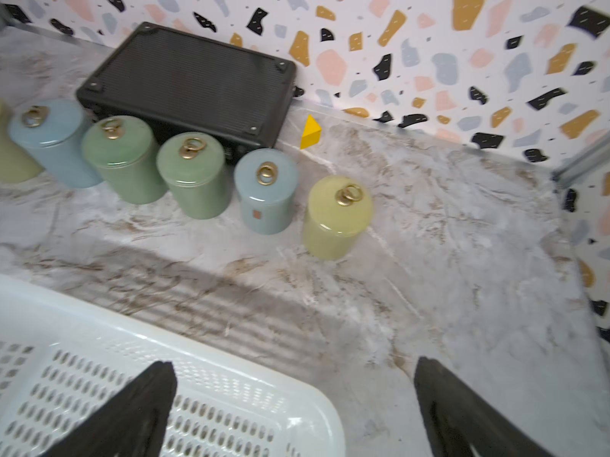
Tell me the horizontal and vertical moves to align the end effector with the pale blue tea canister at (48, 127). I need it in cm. 30.0 to the left, then 5.0 up
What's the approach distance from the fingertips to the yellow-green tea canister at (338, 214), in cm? 20.9
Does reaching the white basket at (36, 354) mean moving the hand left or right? left
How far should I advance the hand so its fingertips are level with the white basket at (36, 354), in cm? 12.3
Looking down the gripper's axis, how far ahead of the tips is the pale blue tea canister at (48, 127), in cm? 26.0
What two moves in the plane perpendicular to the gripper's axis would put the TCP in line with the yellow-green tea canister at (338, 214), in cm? 4.7 to the right, then 3.3 down
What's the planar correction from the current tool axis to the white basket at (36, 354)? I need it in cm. 27.8 to the left, then 14.7 down
